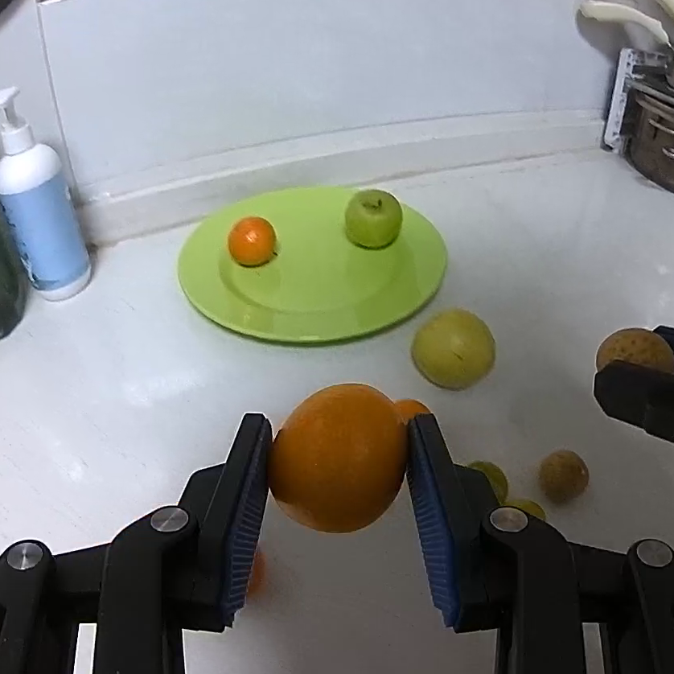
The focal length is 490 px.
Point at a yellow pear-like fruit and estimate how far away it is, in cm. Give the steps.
Location: (454, 349)
Edges: (425, 378), (483, 321)
Size in the image = sqrt((483 - 425)^2 + (378 - 321)^2) = 81 px
True size: about 5.0 cm
Depth = focal length * true size / size in the image = 490 * 5.0 / 81 = 30.2 cm
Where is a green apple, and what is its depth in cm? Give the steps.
Location: (374, 218)
Edges: (365, 249), (380, 189)
Size in the image = sqrt((380 - 365)^2 + (249 - 189)^2) = 62 px
True size: about 5.3 cm
Depth = focal length * true size / size in the image = 490 * 5.3 / 62 = 41.9 cm
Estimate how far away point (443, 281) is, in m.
0.40
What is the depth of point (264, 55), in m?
0.43
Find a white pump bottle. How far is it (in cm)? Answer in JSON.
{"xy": [40, 218], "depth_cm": 33.8}
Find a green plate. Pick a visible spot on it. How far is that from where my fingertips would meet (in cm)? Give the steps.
Where the fingertips would meet: at (336, 430), depth: about 13.1 cm
Green plate: at (312, 302), depth: about 37.6 cm
Forward = object depth - fingertip depth = 37.6 - 13.1 = 24.5 cm
Right of the fingertips: about -1.9 cm
Down from the fingertips: about -3.4 cm
Distance = sqrt(forward^2 + right^2 + down^2) = sqrt(24.5^2 + (-1.9)^2 + (-3.4)^2) = 24.8 cm
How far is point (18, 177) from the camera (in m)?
0.31
